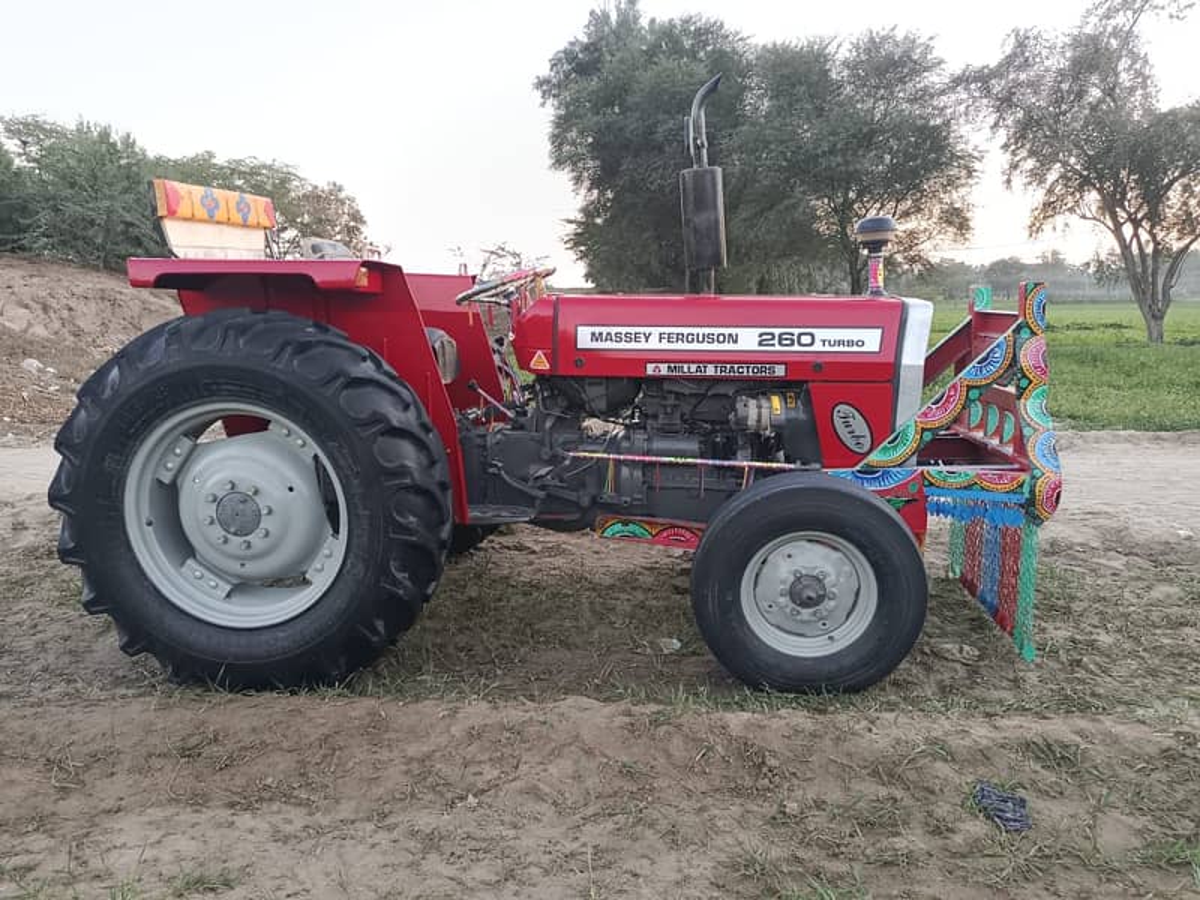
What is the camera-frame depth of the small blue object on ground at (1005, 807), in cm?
251.8
